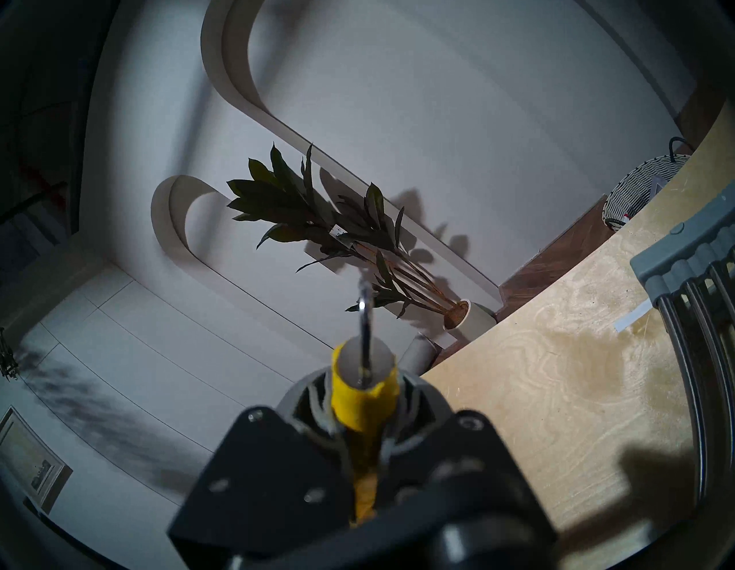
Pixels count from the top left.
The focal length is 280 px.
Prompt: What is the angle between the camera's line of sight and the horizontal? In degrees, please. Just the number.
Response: 9

